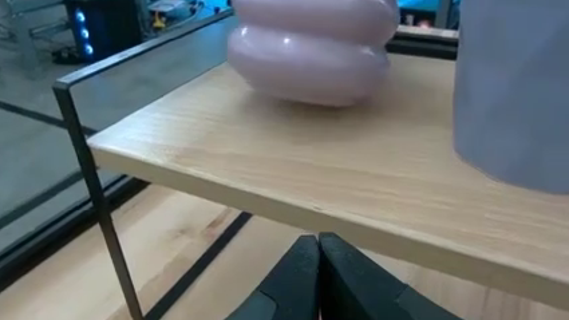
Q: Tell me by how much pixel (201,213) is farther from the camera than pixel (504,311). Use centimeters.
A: Approximately 9.9 centimetres.
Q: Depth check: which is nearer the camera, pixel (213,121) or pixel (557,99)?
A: Pixel (557,99).
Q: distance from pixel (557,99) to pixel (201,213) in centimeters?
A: Approximately 31.7 centimetres.
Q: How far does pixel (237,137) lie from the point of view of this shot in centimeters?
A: Approximately 22.3 centimetres.
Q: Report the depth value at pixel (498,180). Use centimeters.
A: Approximately 18.7 centimetres.
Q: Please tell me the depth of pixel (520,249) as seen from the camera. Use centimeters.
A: Approximately 15.1 centimetres.
